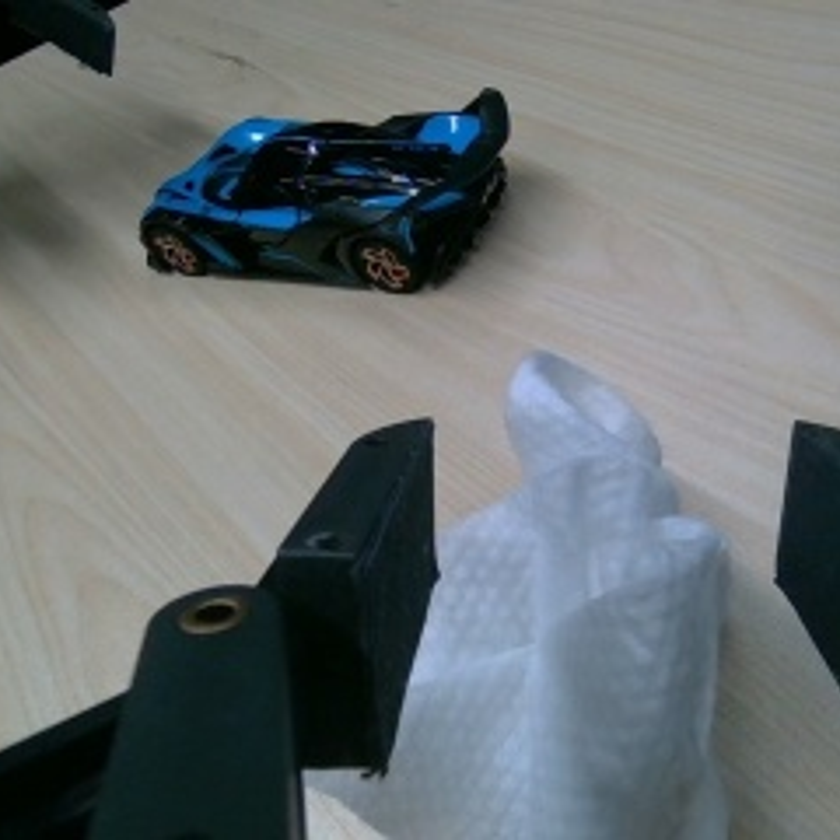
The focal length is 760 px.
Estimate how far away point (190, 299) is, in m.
0.272
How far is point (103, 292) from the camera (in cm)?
28.7
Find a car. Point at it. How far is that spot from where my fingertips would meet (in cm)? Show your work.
Where the fingertips would meet: pixel (594, 464), depth ≈ 11.2 cm
Car: pixel (327, 201), depth ≈ 24.5 cm
Forward = object depth - fingertip depth = 24.5 - 11.2 = 13.3 cm
Right of the fingertips ≈ -7.6 cm
Down from the fingertips ≈ -7.7 cm
Distance = √(forward² + right² + down²) = √(13.3² + (-7.6)² + (-7.7)²) = 17.1 cm
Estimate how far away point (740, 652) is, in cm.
15.1
